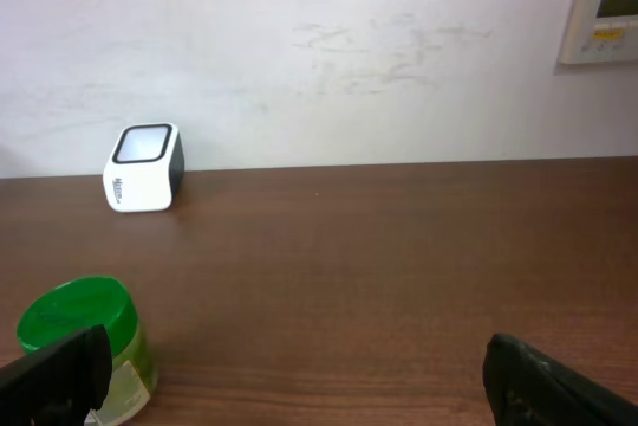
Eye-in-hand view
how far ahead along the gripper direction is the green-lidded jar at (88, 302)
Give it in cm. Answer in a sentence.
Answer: Depth-wise, along the approach, the green-lidded jar at (88, 302) lies in front of the fingers by 12.5cm.
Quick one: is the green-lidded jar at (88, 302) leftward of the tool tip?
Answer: yes
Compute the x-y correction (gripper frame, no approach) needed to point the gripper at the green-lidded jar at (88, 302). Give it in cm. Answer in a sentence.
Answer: The sideways and vertical offset from the gripper's axis to the green-lidded jar at (88, 302) is 12.9cm left and 8.3cm down.
